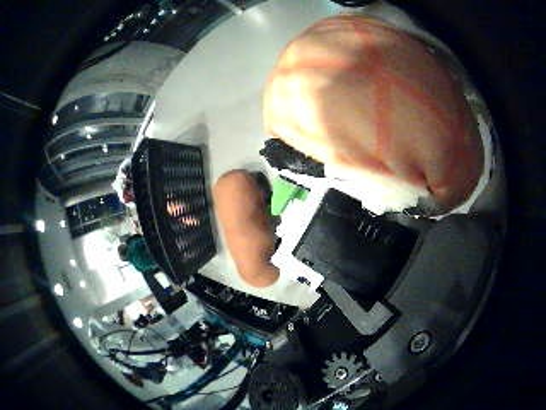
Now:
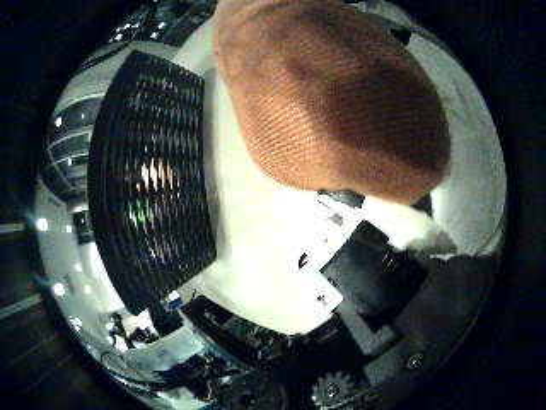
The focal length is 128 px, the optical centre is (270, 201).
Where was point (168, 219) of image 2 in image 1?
[195, 239]
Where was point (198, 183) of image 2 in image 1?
[207, 219]
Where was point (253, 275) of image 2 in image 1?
[234, 263]
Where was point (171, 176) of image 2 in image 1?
[195, 220]
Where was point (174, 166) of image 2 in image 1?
[195, 215]
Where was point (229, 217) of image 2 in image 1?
[223, 237]
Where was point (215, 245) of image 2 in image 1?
[216, 247]
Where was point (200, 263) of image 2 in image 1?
[209, 257]
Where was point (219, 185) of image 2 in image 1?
[218, 222]
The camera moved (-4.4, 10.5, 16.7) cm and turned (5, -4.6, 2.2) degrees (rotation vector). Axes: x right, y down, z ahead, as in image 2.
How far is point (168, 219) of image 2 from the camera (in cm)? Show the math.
Same point in image 1: (195, 239)
Lens distortion: too large to triangulate
Depth ≈ 11.8 cm
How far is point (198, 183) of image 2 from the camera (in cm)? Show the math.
Same point in image 1: (207, 219)
Lens distortion: too large to triangulate
Depth ≈ 15.7 cm
